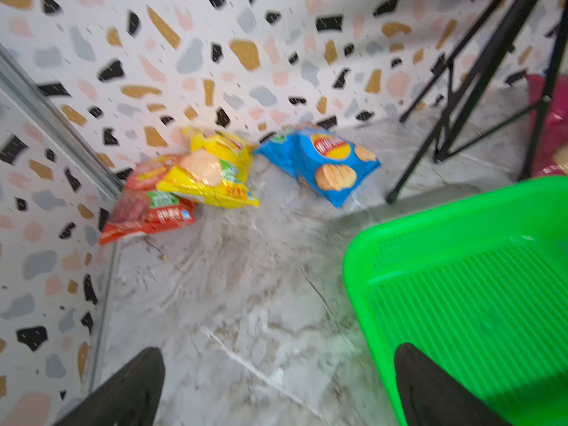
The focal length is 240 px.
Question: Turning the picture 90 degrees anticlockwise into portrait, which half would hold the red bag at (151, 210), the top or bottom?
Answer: Bottom.

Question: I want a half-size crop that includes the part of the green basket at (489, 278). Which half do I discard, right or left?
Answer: Left.

